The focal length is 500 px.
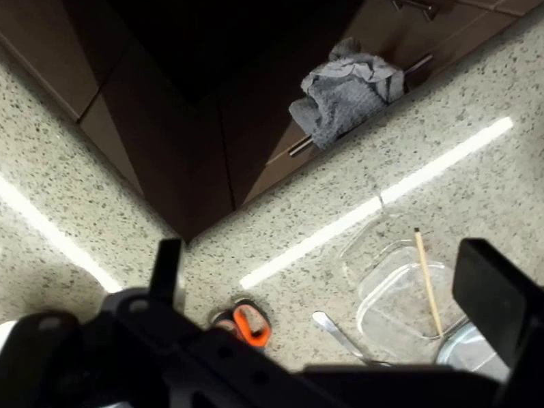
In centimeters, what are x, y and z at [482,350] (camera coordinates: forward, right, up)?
(72.6, 29.2, -20.5)

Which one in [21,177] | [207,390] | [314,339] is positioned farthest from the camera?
[314,339]

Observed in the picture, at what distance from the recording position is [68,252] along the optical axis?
57.4 cm

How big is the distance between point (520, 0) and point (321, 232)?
1.215 ft

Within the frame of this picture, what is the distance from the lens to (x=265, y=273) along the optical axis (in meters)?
0.624

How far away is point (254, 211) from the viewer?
0.584 metres

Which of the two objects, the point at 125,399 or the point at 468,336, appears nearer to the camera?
the point at 125,399

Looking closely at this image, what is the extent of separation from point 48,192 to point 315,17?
2.891 ft

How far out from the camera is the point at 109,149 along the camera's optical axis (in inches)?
24.95

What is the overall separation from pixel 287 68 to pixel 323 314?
563 mm

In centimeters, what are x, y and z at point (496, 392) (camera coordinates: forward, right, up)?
(8.5, 3.7, -3.1)

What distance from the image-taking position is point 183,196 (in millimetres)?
782

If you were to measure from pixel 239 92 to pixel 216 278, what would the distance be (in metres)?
0.611

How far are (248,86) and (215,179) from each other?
1.263ft

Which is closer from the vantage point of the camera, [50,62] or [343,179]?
[343,179]

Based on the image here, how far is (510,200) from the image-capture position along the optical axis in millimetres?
620

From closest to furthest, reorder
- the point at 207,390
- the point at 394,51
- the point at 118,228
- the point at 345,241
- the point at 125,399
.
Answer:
the point at 207,390 → the point at 125,399 → the point at 118,228 → the point at 345,241 → the point at 394,51

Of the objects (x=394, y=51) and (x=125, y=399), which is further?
(x=394, y=51)

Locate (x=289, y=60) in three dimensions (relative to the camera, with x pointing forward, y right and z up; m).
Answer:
(1.072, 0.036, 0.304)

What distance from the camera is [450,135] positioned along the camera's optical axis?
0.569m

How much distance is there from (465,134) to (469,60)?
3.08 inches

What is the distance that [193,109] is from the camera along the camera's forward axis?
4.165 ft

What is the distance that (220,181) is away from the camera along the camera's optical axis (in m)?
0.787
